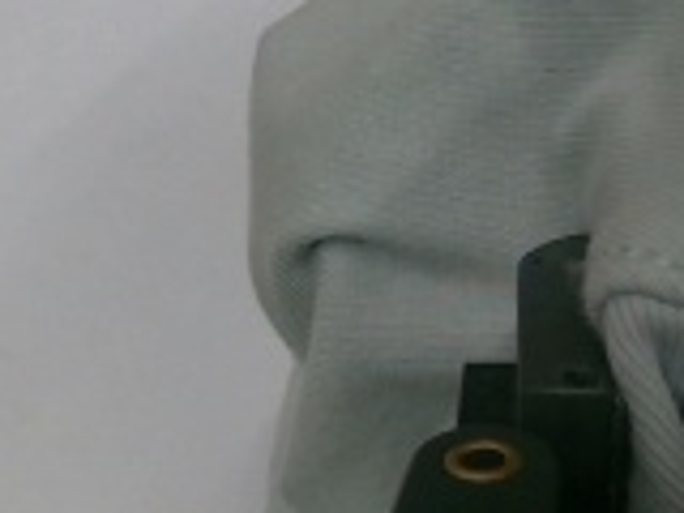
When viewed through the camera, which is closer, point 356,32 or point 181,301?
point 356,32

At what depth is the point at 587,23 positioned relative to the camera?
0.098 metres

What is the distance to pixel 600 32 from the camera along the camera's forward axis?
0.098 metres

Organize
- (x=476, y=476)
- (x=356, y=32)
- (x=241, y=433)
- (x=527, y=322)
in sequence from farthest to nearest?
(x=241, y=433), (x=356, y=32), (x=527, y=322), (x=476, y=476)

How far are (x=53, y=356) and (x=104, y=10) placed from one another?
0.104 metres

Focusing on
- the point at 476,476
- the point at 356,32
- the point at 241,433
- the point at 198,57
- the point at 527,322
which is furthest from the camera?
the point at 198,57

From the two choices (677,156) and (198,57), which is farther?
(198,57)

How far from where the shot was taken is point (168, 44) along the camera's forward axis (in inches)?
11.28

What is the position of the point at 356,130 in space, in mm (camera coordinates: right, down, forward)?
(2, -15, 108)

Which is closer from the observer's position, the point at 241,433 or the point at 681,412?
the point at 681,412

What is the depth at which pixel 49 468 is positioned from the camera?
10.18 inches

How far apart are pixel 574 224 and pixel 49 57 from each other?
0.723 feet

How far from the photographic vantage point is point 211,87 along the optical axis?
0.281 m

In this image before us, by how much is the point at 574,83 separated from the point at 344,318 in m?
0.040

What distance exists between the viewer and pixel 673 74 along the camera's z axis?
91 millimetres

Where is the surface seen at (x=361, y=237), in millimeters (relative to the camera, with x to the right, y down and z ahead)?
(3, -2, 112)

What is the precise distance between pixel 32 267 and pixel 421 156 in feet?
0.627

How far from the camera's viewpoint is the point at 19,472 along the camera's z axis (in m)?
0.260

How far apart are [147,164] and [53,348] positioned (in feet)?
0.185

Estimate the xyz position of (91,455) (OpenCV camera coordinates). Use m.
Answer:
(-0.063, 0.052, 0.257)

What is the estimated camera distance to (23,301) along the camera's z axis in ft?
0.894

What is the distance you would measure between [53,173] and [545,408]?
22.7 cm

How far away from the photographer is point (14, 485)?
259 millimetres
